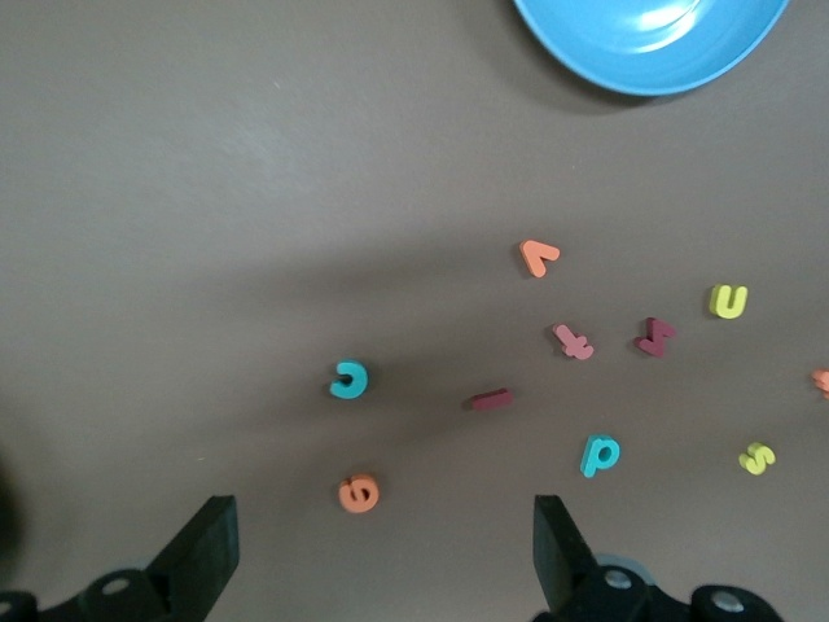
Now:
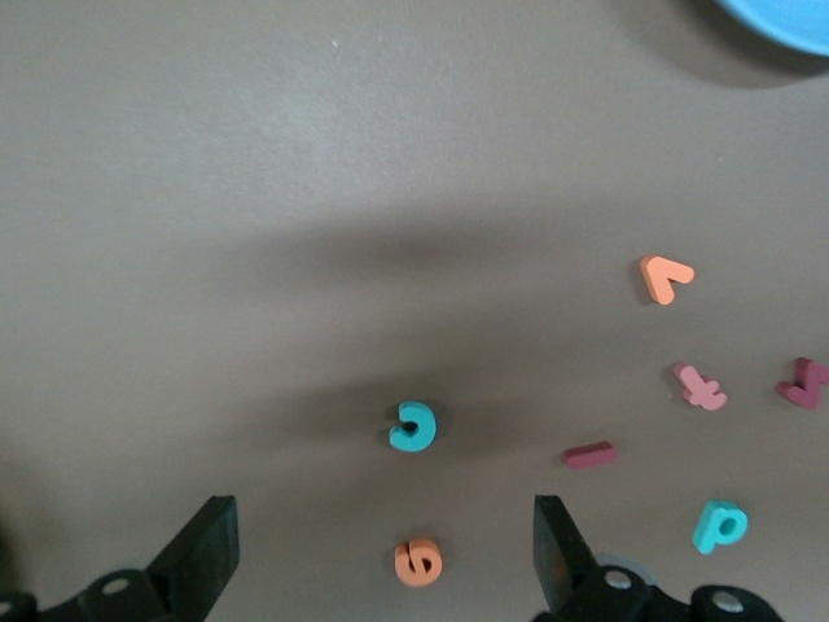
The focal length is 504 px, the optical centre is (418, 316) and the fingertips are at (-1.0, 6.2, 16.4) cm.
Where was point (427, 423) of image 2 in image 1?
[360, 375]
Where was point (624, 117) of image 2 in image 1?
[498, 136]
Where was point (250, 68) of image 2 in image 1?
[213, 102]
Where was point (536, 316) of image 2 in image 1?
[443, 290]
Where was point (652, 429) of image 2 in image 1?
[539, 377]
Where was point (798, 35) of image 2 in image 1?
[611, 80]
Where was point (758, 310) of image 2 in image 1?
[612, 280]
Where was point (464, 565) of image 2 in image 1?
[397, 493]
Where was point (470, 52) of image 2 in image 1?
[380, 90]
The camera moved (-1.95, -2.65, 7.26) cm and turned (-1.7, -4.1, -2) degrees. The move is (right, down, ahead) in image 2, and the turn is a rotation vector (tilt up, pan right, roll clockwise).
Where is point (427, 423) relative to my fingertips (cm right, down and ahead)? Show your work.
In image 1: (360, 375)
Lens distortion: small
Without the rotation = (360, 375) rotated by (1.7, 4.1, 2) degrees = (395, 358)
Shift in y = 358 − 423 = -65 px
Pixels from centre = 358 − 316 = 42 px
Depth = (focal length × move down − pixels from centre × move ahead) ÷ shift = (504 × (-2.65) − 42 × 7.26) ÷ (-65) = (-1335.6 − 304.92) ÷ (-65) = -1640.52 ÷ (-65) = 25.2 cm
Right of the camera = (x − centre x) × depth ÷ focal length = (427 − 418) × 25.2 ÷ 504 = 0.4 cm
Down from the camera = (y − centre y) × depth ÷ focal length = (423 − 316) × 25.2 ÷ 504 = 5.4 cm
Offset = (right, down, depth) − fingertips = (0.4, 5.4, 25.2) − (-1.0, 6.2, 16.4) = (1.4, -0.8, 8.8) cm
Is that point where the fingertips would close? no
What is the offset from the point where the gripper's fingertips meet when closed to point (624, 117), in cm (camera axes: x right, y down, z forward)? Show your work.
In image 1: (498, 136)
Lens distortion: small
Without the rotation = (498, 136) rotated by (1.7, 4.1, 2) degrees = (543, 120)
Shift in x = 543 − 624 = -81 px
Pixels from centre = 543 − 418 = 125 px
Depth = (focal length × move right − pixels from centre × move ahead) ÷ shift = (504 × (-1.95) − 125 × 7.26) ÷ (-81) = (-982.8 − 907.5) ÷ (-81) = -1890.3 ÷ (-81) = 23.3 cm
Right of the camera = (x − centre x) × depth ÷ focal length = (624 − 418) × 23.3 ÷ 504 = 9.5 cm
Down from the camera = (y − centre y) × depth ÷ focal length = (117 − 316) × 23.3 ÷ 504 = -9.2 cm
Offset = (right, down, depth) − fingertips = (9.5, -9.2, 23.3) − (-1.0, 6.2, 16.4) = (10.5, -15.4, 6.9) cm
Is that point where the fingertips would close? no
